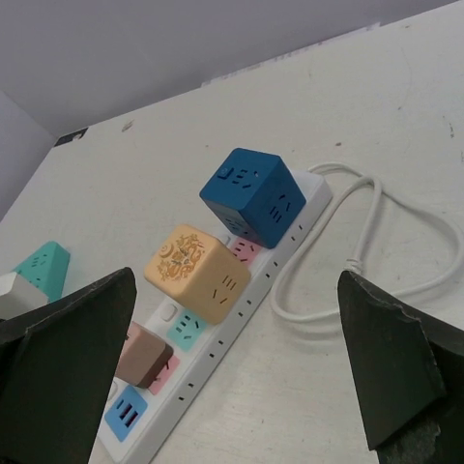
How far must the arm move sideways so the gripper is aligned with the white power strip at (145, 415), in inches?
left: 3.1 inches

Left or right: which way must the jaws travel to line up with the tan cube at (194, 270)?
left

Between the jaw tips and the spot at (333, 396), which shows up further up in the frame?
the jaw tips

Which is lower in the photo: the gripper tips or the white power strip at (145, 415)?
the white power strip at (145, 415)

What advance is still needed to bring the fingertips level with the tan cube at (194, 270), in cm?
7.8 centimetres

